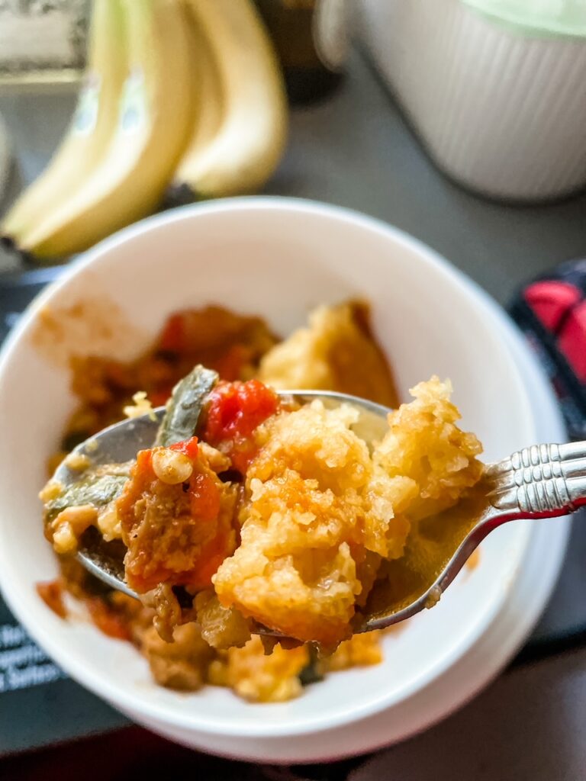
width (the metal spoon head @ <398, 572>) (inches)	1.5
the metal spoon head @ <398, 572> observed depth (inches)	5.7
the red tomato piece @ <238, 418> range from camera (inches)	6.0
the metal spoon head @ <398, 572> ↔ the red tomato piece @ <238, 418> distance (inches)	1.4
